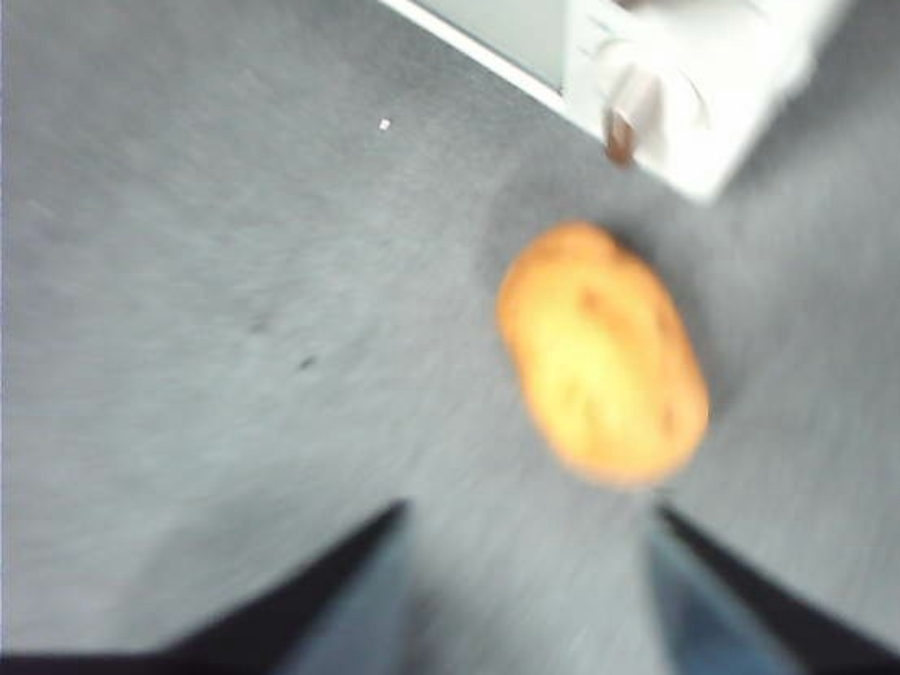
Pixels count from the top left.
After exchanging the two side halves of this picture, would the left half contain the potato? Format: JSON
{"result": "yes"}
Compared with panning right, does panning the camera left carry more or less chance of the potato blocking the middle of the view? Format: JSON
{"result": "less"}
